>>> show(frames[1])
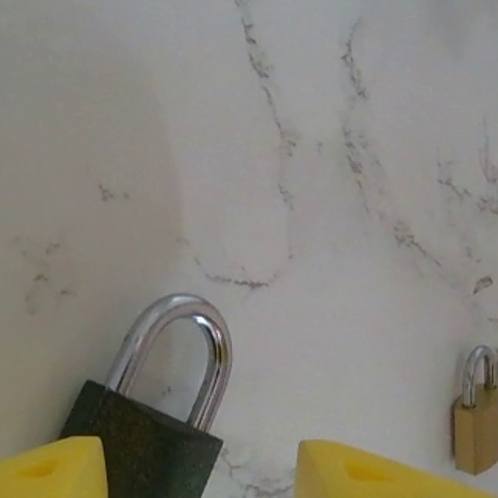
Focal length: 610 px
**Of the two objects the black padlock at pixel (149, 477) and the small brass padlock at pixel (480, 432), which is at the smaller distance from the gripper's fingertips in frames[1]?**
the black padlock

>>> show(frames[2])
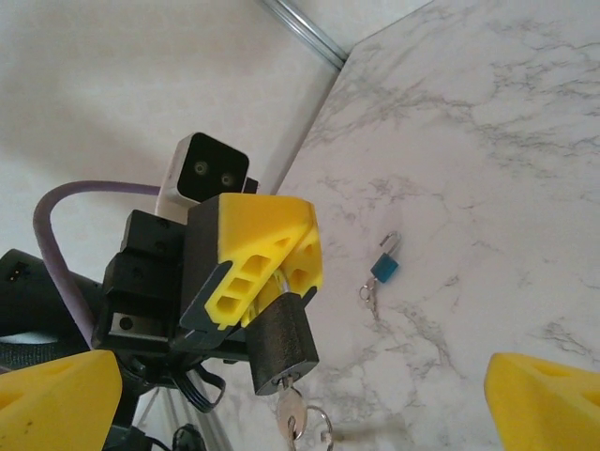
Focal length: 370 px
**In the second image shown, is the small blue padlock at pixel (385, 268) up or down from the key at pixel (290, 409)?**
up

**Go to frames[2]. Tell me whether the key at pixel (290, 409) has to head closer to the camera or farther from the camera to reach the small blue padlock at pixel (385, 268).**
farther

